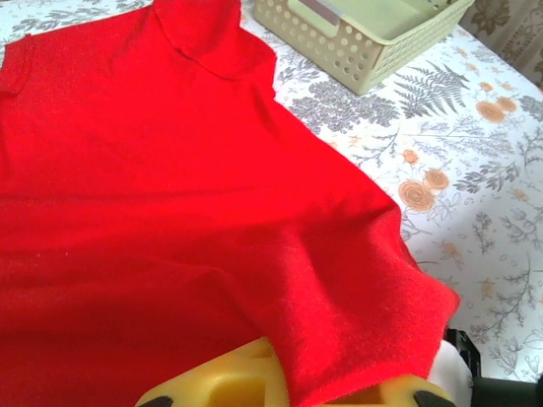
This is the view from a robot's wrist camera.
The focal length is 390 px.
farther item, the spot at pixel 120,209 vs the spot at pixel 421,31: spot at pixel 421,31
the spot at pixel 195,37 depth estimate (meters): 0.442
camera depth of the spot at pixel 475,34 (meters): 0.674
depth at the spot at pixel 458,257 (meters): 0.365
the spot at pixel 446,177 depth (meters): 0.425
